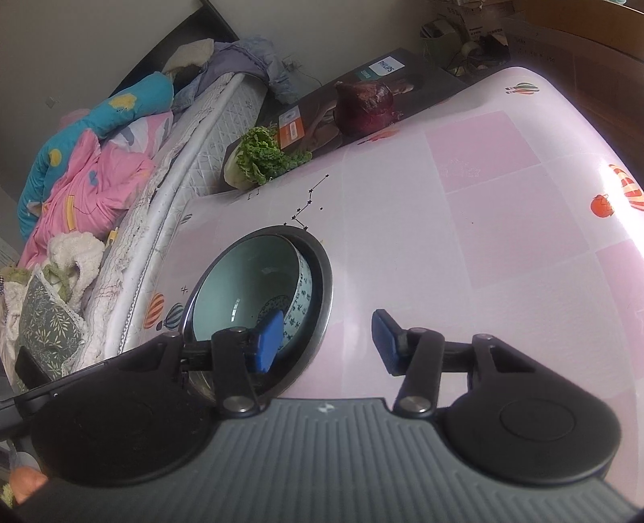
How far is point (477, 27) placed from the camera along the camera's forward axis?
95.3 centimetres

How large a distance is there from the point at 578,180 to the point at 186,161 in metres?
0.835

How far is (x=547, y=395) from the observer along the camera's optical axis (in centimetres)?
4.8

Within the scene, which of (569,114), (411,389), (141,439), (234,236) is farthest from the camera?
(234,236)

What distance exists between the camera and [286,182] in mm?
402

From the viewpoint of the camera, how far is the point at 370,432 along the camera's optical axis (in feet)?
0.159

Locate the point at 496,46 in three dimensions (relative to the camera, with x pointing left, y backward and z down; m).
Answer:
(-0.732, -0.926, -0.857)

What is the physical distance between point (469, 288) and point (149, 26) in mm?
1986

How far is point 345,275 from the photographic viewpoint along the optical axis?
265mm

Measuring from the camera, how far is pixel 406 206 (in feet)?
0.894

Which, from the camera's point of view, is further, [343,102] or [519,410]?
[343,102]

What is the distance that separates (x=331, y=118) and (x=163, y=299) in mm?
455

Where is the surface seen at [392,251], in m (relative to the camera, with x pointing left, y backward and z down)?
(-0.057, -0.253, 0.005)

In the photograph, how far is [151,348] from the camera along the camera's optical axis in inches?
3.04

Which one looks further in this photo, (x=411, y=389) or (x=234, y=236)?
(x=234, y=236)

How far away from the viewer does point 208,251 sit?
1.334 ft

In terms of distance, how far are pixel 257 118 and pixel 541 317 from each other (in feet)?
4.432

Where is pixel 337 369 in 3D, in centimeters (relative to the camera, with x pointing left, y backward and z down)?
(-0.8, -21.7, 9.5)

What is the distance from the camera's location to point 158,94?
0.914 metres

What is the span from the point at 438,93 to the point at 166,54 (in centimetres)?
164.1

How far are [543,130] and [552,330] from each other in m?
0.207

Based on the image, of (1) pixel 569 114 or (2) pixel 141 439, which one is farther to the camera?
(1) pixel 569 114

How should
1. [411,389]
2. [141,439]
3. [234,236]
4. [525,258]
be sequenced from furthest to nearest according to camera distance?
[234,236] > [525,258] > [411,389] > [141,439]
